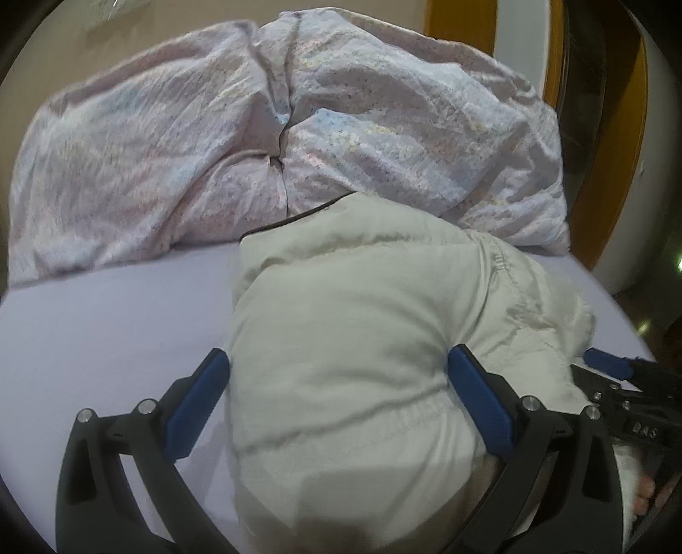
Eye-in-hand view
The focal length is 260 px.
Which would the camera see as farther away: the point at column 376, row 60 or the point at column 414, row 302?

The point at column 376, row 60.

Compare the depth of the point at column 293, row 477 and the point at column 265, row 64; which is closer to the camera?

The point at column 293, row 477.

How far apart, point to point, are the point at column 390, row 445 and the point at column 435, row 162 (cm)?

34.1 centimeters.

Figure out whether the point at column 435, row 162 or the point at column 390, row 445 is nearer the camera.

The point at column 390, row 445.

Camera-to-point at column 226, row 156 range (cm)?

27.7 centimeters.

